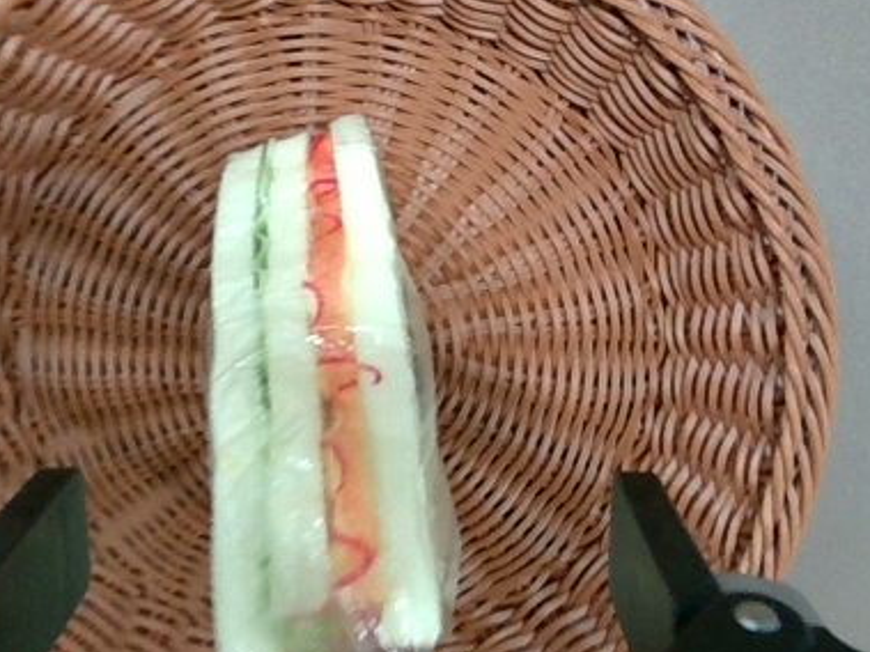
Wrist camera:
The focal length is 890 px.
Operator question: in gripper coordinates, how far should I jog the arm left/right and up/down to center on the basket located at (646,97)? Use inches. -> right 3.1 in, up 2.6 in
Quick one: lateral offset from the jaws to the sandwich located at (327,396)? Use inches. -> left 0.4 in
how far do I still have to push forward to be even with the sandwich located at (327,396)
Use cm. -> 4.9 cm
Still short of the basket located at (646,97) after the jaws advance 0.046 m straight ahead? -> yes
